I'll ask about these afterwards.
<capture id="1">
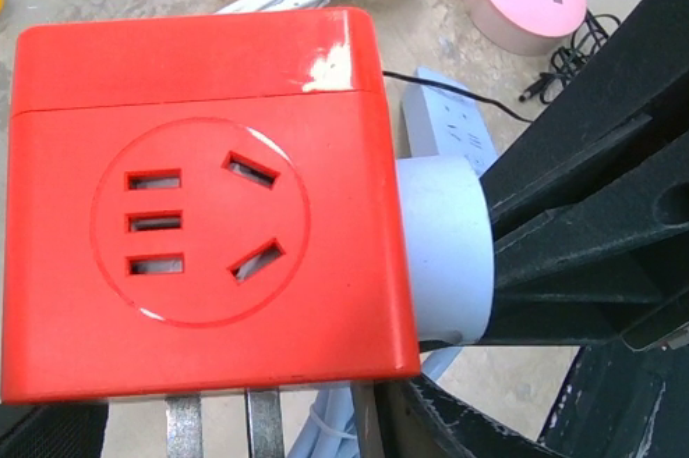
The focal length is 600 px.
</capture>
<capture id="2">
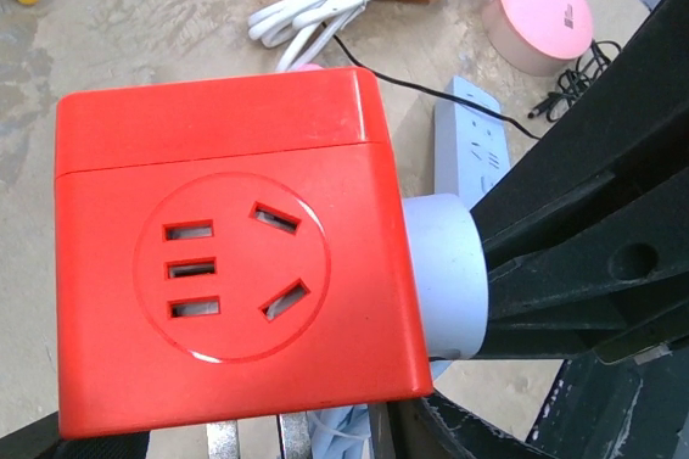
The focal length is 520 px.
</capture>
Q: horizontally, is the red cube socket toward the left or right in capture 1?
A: left
